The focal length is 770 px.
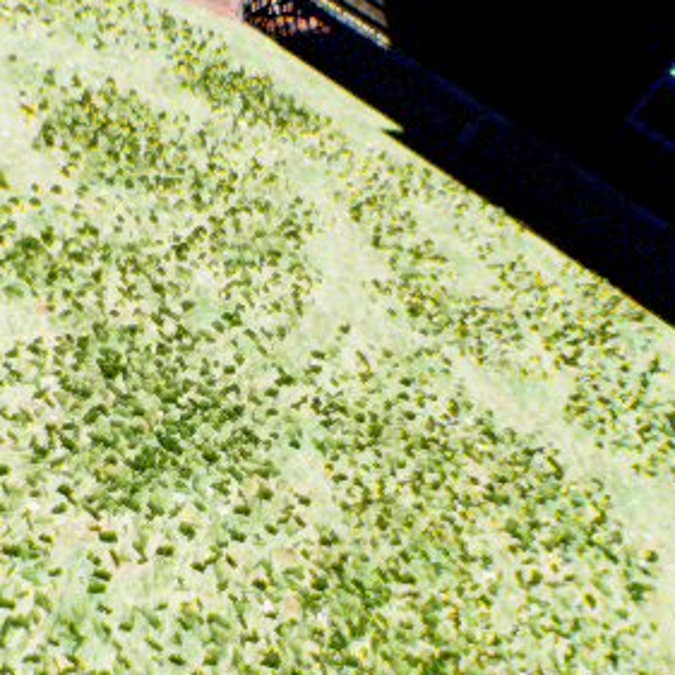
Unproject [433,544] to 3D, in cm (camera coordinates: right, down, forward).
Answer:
(71, 161, 606)

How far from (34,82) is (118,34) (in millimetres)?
3107

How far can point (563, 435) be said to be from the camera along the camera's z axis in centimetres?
874

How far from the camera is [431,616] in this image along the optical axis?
17.6ft

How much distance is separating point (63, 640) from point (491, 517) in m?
4.06

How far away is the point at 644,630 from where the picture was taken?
671 cm

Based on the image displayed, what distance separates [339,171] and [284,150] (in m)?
0.92

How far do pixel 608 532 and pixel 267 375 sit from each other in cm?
358

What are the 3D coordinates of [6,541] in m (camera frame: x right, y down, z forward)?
(-1.88, 1.16, 4.02)

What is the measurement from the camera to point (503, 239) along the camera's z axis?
1293 centimetres

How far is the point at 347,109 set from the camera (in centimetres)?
1445

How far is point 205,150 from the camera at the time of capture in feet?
32.3

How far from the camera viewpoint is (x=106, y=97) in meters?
9.39

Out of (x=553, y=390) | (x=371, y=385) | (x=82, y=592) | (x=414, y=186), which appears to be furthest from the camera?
(x=414, y=186)

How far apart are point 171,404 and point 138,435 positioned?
0.57 metres

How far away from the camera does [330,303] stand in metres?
8.35

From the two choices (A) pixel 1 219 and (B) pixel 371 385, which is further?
(B) pixel 371 385

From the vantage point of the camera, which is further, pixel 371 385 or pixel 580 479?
pixel 580 479

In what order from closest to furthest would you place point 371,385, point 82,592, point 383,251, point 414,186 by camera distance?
point 82,592 < point 371,385 < point 383,251 < point 414,186

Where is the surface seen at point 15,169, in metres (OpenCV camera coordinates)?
(-3.11, -1.63, 7.14)

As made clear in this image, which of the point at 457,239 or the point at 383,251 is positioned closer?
the point at 383,251

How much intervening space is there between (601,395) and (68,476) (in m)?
7.33

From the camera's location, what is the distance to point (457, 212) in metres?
12.9
